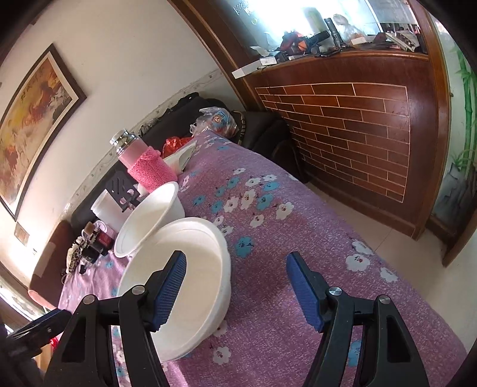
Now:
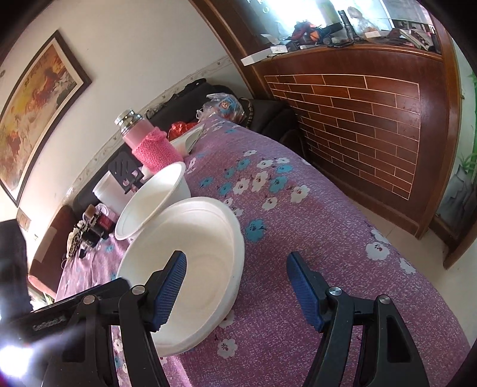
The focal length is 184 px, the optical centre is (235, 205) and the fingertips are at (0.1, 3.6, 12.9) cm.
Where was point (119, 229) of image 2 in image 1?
[119, 247]
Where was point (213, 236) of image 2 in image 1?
[205, 253]
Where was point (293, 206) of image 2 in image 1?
[278, 223]
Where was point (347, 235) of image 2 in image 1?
[328, 248]
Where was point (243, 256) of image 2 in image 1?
[230, 272]
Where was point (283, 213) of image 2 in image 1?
[269, 230]
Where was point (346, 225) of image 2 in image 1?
[327, 239]
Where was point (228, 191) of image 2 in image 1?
[219, 209]
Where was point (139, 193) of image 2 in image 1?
[136, 212]
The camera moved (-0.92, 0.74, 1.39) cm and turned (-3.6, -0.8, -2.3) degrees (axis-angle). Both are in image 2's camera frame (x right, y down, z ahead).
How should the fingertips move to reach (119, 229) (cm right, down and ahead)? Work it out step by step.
Match in image 1: (119, 247)
Lens distortion: too large to triangulate
Depth by eye ≈ 25.0 cm
Right of the camera ≈ -18.5 cm
Down from the camera ≈ 3.9 cm
Offset = (right, down, depth) - fingertips = (-18.5, 3.9, 25.0) - (0.1, 3.6, 12.9) = (-18.6, 0.3, 12.1) cm
Is that point where the fingertips would close? no
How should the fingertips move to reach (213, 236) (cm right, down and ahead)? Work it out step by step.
Match in image 1: (205, 253)
Lens distortion: small
Without the rotation = (205, 253) rotated by (3.6, 0.8, 2.3) degrees = (206, 240)
Parallax in x = 206 - 213 = -7 px, too small to triangulate
Depth by eye ≈ 18.9 cm
Right of the camera = (x - centre x) · depth / focal length = (213 - 235) · 18.9 / 184 = -2.3 cm
Down from the camera = (y - centre y) · depth / focal length = (236 - 205) · 18.9 / 184 = 3.2 cm
Offset = (right, down, depth) - fingertips = (-2.3, 3.2, 18.9) - (0.1, 3.6, 12.9) = (-2.4, -0.4, 6.0) cm
Is that point where the fingertips would close? no
